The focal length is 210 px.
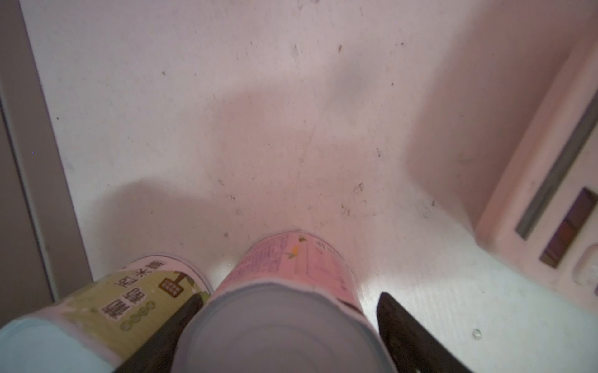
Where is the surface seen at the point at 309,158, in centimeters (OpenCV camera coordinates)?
(1.3, -1.5, 12.3)

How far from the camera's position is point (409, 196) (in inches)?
4.63

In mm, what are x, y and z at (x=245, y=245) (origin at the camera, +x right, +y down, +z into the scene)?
(-25, 35, 130)

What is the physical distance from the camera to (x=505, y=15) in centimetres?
10.7

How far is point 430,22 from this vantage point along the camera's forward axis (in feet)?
0.368

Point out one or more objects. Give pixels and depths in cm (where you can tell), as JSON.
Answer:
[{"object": "green-labelled can", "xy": [139, 297], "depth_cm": 9.6}, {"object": "pink-labelled can", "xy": [291, 268]}]

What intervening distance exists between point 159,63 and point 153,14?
0.094 feet

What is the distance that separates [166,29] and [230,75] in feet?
0.163

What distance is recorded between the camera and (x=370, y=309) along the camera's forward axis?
4.86 inches

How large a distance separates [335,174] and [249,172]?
5.1 cm

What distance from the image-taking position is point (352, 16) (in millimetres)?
117

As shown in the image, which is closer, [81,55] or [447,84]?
[447,84]

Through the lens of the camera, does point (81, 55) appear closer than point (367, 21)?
No

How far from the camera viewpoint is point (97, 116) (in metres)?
0.137

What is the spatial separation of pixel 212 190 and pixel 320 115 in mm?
78

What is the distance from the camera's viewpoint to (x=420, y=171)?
0.116 metres

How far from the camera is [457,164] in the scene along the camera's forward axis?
4.46 inches
